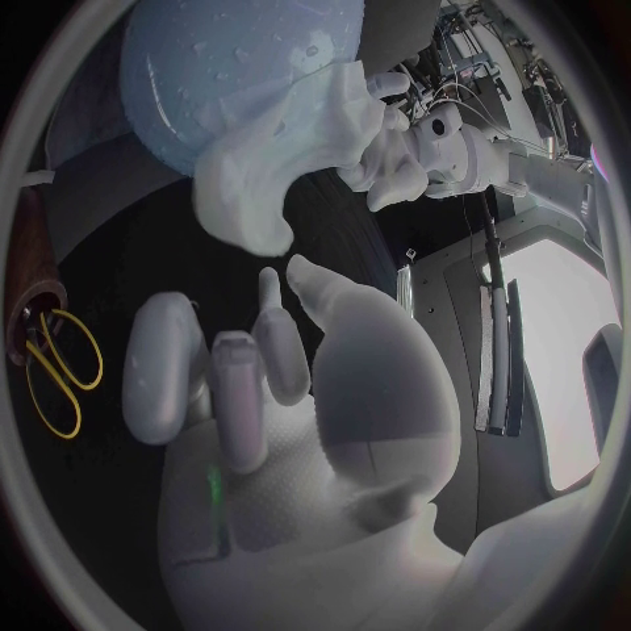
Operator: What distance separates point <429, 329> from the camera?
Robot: 1.68 meters
